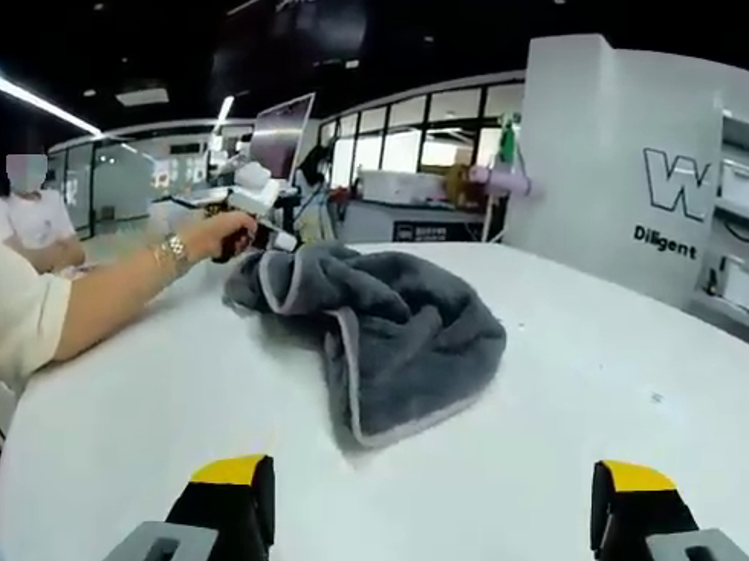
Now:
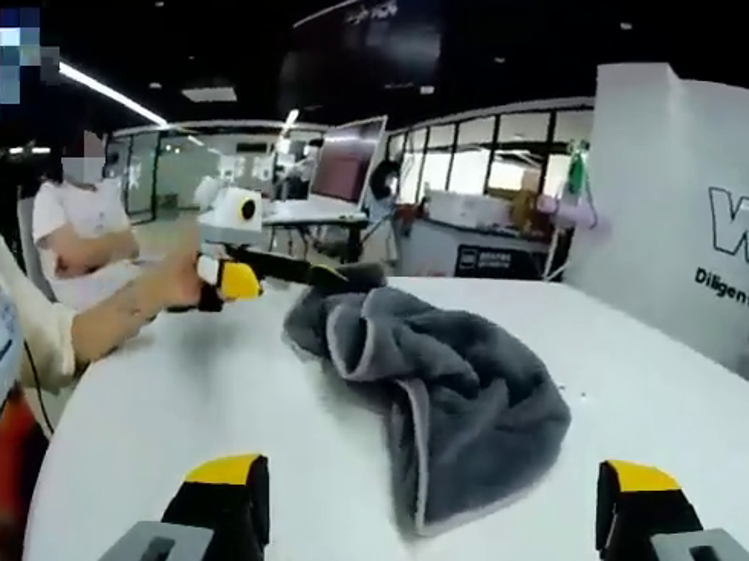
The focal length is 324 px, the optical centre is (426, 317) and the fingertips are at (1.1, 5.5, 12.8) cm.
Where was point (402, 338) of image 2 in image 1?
[329, 268]
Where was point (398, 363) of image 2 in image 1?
[325, 288]
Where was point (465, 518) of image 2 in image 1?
[407, 434]
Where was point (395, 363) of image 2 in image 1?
[322, 288]
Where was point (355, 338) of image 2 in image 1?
[285, 277]
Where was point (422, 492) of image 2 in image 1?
[354, 403]
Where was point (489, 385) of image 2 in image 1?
[420, 311]
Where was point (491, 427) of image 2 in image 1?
[425, 348]
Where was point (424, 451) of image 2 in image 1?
[354, 366]
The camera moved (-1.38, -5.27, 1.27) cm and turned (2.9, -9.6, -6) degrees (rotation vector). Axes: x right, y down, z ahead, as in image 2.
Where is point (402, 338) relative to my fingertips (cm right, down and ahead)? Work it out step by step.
In image 1: (329, 268)
Lens distortion: small
Without the rotation = (329, 268) rotated by (-2.9, 9.6, 6) degrees = (391, 279)
Parallax in y = 279 − 338 = -59 px
Pixels from centre = 279 − 317 = -38 px
Depth = (focal length × move down − pixels from centre × move ahead) ÷ parallax = (324 × (-5.27) − (-38) × 1.27) ÷ (-59) = (-1707.48 − (-48.26)) ÷ (-59) = -1659.22 ÷ (-59) = 28.1 cm
Right of the camera = (x − centre x) × depth ÷ focal length = (402 − 426) × 28.1 ÷ 324 = -2.1 cm
Down from the camera = (y − centre y) × depth ÷ focal length = (338 − 317) × 28.1 ÷ 324 = 1.8 cm
From the fingertips = (right, down, depth) − fingertips = (-2.1, 1.8, 28.1) − (1.1, 5.5, 12.8) = (-3.2, -3.7, 15.3) cm
Would the fingertips close on that exact spot? no
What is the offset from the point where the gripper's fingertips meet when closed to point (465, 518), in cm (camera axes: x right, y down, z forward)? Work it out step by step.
In image 1: (407, 434)
Lens distortion: too large to triangulate
Depth ≈ 20.0 cm
Right of the camera ≈ 2.8 cm
Down from the camera ≈ 14.6 cm
From the fingertips = (right, down, depth) − fingertips = (2.8, 14.6, 20.0) − (1.1, 5.5, 12.8) = (1.7, 9.1, 7.2) cm
Would the fingertips close on that exact spot? no
